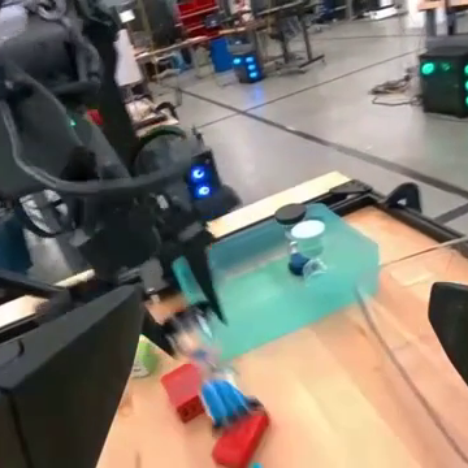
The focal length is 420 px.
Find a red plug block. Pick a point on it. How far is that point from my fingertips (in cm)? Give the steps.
Where the fingertips would meet: pixel (292, 303), depth ≈ 10.9 cm
Red plug block: pixel (182, 381), depth ≈ 48.2 cm
Forward = object depth − fingertip depth = 48.2 − 10.9 = 37.3 cm
Right of the fingertips ≈ -8.9 cm
Down from the fingertips ≈ 15.4 cm
Distance = √(forward² + right² + down²) = √(37.3² + (-8.9)² + 15.4²) = 41.3 cm
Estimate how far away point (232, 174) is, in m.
3.50
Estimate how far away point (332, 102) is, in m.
4.54
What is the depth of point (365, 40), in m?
6.09
